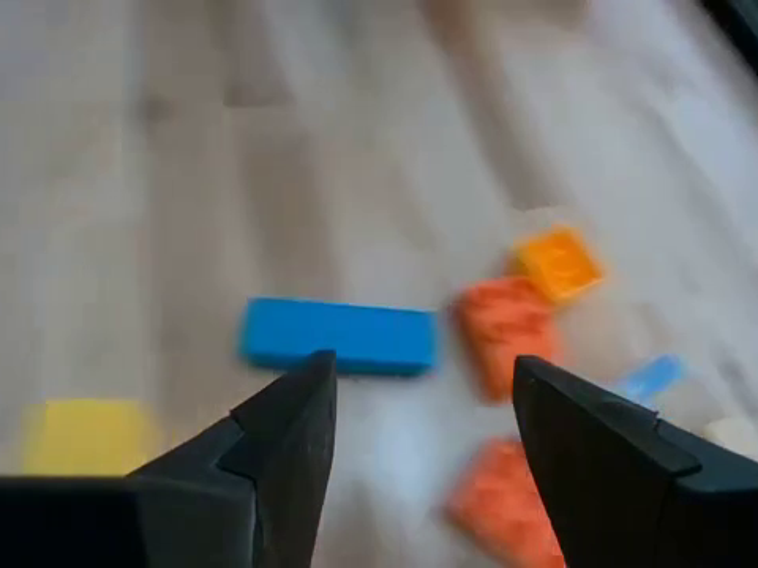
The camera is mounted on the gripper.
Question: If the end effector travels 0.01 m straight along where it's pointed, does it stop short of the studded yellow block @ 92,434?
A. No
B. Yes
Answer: B

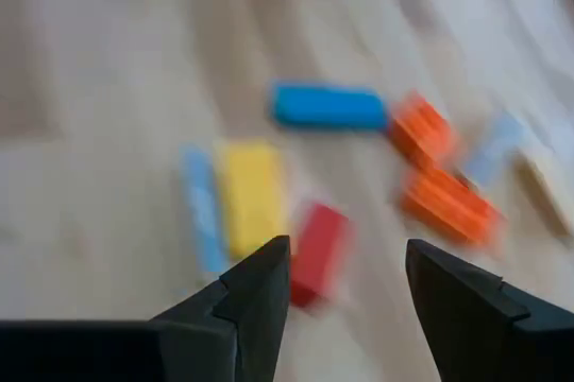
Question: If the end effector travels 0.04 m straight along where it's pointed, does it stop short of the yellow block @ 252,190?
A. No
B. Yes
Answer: B

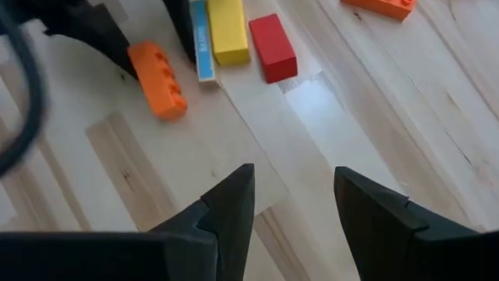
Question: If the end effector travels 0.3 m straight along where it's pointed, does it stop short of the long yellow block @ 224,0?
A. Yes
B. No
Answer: B

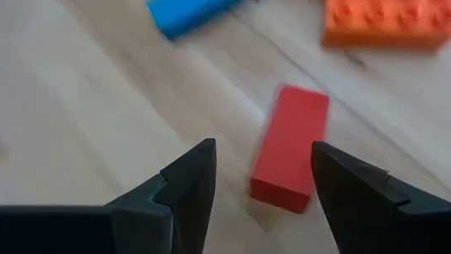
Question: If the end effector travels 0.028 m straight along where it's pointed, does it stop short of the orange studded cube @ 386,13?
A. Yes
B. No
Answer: A

